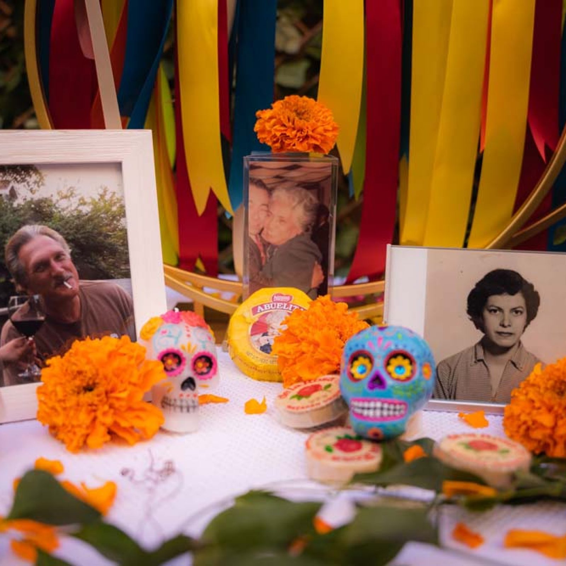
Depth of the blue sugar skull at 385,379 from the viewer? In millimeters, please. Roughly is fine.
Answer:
about 703 millimeters
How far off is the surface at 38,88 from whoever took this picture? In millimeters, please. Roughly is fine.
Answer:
about 951 millimeters
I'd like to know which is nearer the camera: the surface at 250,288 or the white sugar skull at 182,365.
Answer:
the white sugar skull at 182,365
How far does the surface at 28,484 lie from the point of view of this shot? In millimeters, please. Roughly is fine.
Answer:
about 616 millimeters
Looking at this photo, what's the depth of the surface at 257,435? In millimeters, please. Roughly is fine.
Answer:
about 761 millimeters
